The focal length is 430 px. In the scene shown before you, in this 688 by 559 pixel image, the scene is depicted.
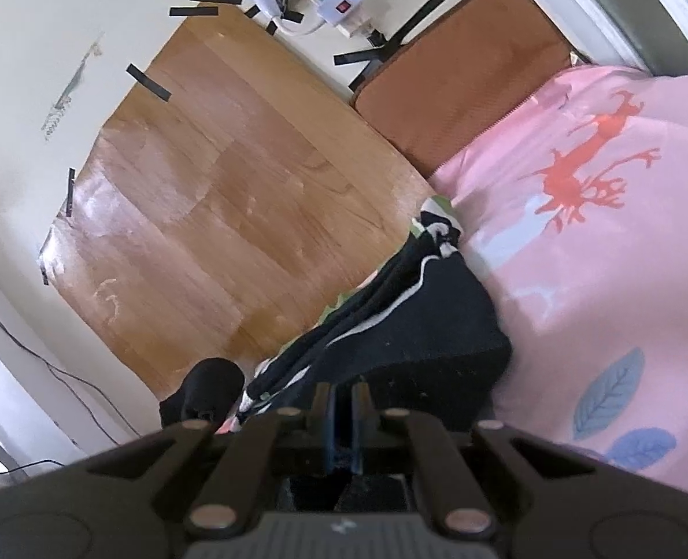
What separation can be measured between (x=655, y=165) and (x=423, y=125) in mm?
434

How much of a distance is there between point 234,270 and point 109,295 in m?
0.32

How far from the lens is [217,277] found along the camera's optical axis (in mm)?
764

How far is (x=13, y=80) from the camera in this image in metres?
0.68

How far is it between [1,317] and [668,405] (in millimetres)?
1233

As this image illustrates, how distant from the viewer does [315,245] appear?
0.71 m

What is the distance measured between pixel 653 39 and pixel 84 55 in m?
0.98

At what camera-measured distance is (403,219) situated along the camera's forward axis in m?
0.65

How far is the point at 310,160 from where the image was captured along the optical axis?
0.66m

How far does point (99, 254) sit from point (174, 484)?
87.6 centimetres

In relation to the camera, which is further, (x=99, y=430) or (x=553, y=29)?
(x=99, y=430)

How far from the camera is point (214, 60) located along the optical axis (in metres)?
0.63

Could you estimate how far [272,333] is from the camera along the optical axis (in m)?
0.78

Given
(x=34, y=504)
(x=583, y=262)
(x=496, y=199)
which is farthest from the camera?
(x=496, y=199)

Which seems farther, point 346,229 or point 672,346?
point 346,229

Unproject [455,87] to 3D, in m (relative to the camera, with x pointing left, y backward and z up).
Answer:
(-0.168, -0.579, 0.290)

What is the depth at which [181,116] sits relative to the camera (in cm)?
66.9

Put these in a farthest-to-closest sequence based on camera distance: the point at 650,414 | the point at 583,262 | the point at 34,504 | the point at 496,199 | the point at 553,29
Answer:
the point at 553,29 > the point at 496,199 > the point at 583,262 > the point at 650,414 > the point at 34,504

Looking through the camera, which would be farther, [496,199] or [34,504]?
[496,199]

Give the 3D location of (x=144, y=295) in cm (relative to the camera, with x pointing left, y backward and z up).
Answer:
(40.8, -80.3, -3.2)

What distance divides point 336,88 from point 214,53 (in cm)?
22.2

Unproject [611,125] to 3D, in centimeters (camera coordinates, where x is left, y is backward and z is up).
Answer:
(-24.3, -31.0, 14.1)

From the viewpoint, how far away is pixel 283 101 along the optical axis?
2.084ft
